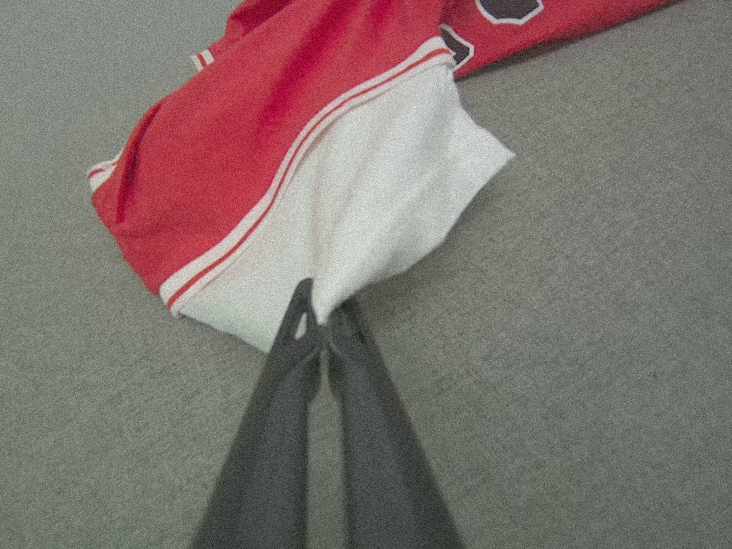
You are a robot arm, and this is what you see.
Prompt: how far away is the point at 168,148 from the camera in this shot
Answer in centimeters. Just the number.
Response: 16.7

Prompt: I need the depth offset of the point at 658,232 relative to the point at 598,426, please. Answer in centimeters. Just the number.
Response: 2.2

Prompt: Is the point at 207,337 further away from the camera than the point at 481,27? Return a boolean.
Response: false

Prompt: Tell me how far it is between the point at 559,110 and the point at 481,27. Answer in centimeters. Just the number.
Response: 5.9

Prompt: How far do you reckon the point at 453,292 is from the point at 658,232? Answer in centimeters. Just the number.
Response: 7.9

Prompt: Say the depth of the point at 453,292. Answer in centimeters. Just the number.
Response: 14.7

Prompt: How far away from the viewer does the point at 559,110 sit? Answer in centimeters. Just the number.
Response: 17.3

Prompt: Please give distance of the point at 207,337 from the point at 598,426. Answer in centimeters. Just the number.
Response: 14.8

